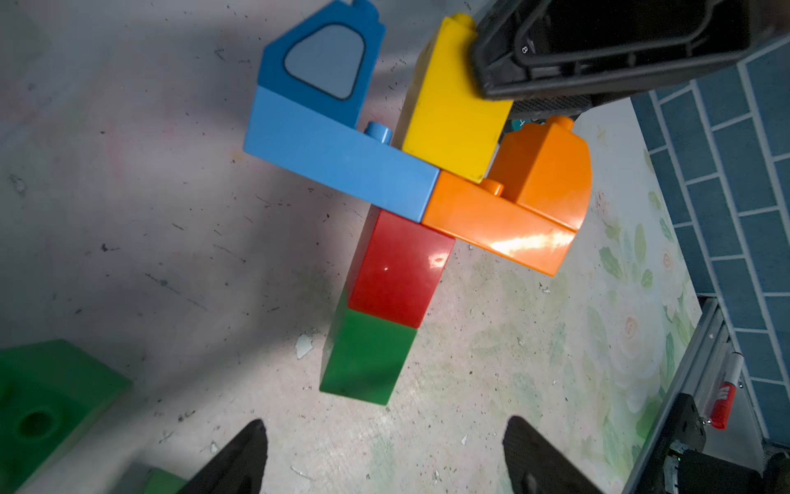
If the robot exchanged the positions of the orange brick at 547,166 and the light blue brick at 342,163, would the orange brick at 547,166 appear on the right or left of the light blue brick at 342,163? Answer in JSON.
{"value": "left"}
If the red brick at 399,269 were exchanged with the orange brick at 547,166, would the red brick at 399,269 have to travel leftward in the camera's view? Answer in JSON.
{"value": "no"}
